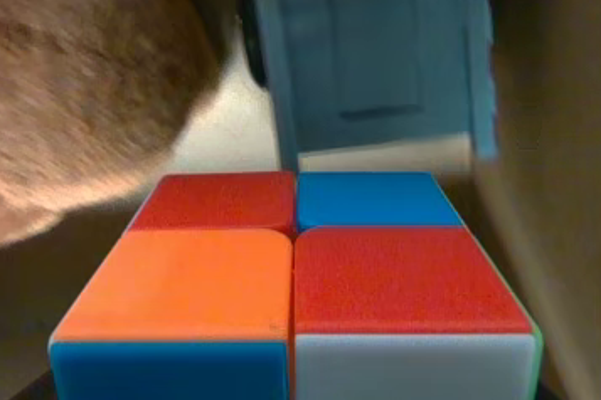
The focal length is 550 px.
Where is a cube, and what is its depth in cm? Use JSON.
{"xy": [418, 333], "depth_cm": 5.7}
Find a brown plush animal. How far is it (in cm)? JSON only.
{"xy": [2, 57], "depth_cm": 9.8}
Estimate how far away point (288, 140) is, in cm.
11.8
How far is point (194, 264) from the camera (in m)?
0.070
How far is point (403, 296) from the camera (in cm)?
6.3
